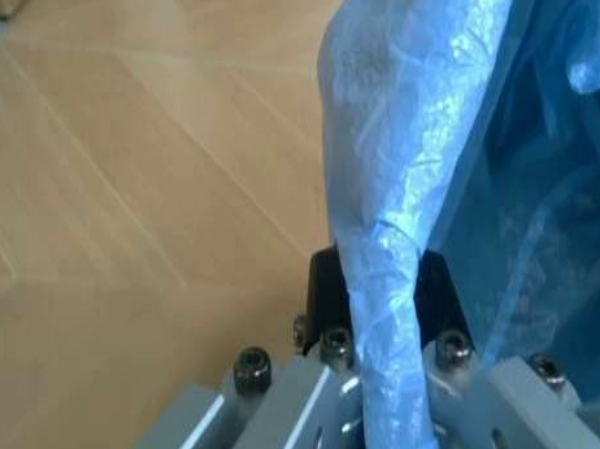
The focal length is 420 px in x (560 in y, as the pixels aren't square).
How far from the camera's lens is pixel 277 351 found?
0.48 metres

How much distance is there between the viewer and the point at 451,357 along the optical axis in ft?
0.28

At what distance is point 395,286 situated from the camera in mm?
93

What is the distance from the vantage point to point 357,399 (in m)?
0.09
